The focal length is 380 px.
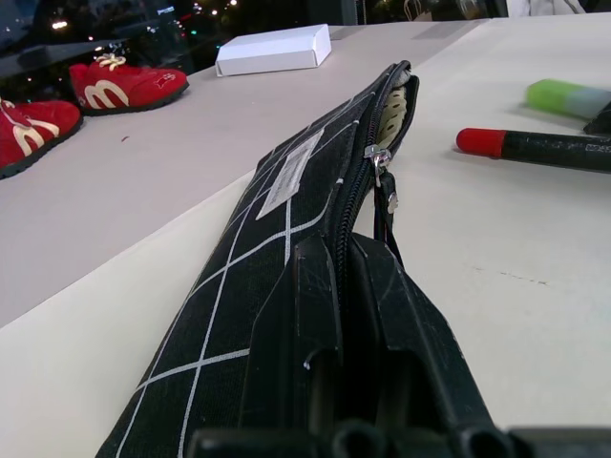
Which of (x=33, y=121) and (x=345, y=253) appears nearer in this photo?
(x=345, y=253)

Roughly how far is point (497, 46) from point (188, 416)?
1.786ft

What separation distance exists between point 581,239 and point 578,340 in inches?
2.45

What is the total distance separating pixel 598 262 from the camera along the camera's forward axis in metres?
0.168

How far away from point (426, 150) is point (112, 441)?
0.257 meters

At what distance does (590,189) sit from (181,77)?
50.1 centimetres

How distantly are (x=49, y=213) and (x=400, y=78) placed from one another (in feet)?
0.978

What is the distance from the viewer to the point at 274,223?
0.146 metres

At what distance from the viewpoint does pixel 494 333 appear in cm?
15.0

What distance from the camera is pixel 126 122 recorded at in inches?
19.22

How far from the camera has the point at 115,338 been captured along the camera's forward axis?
0.603ft

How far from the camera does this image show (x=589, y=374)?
131mm

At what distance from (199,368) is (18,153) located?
0.420m

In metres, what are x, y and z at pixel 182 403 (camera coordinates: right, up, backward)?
(-0.038, -0.054, -0.115)

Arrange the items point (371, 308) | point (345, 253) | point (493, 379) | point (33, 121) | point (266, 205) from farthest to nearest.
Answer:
point (33, 121) > point (266, 205) > point (493, 379) > point (345, 253) > point (371, 308)

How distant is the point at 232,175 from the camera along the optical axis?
307 mm

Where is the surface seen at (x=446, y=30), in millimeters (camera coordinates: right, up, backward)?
(225, 319, -596)

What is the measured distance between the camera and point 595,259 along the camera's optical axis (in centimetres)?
17.0

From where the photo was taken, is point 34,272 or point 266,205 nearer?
point 266,205

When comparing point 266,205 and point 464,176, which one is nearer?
point 266,205

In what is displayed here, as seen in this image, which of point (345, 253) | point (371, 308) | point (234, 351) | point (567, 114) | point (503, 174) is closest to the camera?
point (371, 308)

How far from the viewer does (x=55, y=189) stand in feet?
1.152

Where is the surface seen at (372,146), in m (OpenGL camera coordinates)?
(0.024, 0.029, -0.132)
